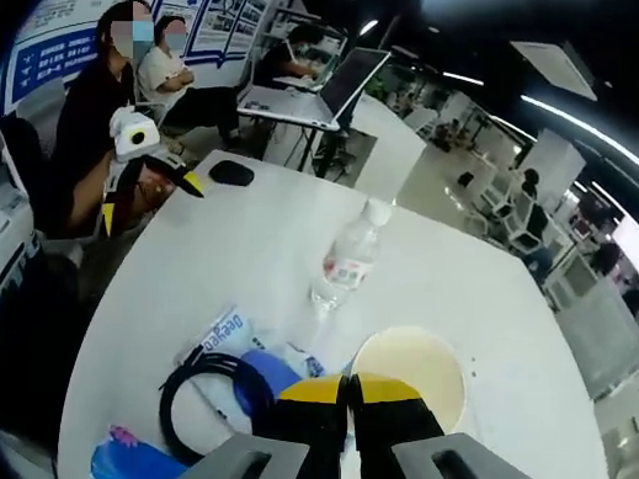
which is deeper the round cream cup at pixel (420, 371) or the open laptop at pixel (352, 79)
open laptop

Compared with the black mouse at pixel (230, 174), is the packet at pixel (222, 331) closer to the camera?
yes

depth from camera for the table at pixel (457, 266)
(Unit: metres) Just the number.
0.607

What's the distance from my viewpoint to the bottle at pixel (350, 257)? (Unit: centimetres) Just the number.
30.9

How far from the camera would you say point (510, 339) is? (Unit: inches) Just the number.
18.1

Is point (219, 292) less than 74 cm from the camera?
yes

